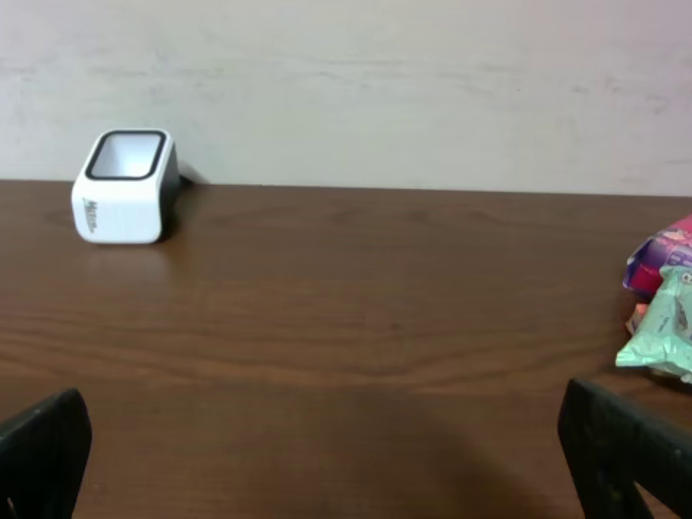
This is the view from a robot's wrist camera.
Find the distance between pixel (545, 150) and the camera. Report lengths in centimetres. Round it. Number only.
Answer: 59
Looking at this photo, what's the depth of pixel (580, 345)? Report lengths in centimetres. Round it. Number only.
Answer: 38
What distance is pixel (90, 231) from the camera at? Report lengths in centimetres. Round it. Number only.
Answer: 46
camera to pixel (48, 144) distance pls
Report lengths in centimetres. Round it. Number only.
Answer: 57
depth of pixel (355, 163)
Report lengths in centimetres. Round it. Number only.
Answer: 60
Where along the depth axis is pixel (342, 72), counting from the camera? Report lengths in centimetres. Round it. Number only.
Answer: 54
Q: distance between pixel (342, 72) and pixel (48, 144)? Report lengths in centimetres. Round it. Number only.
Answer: 38
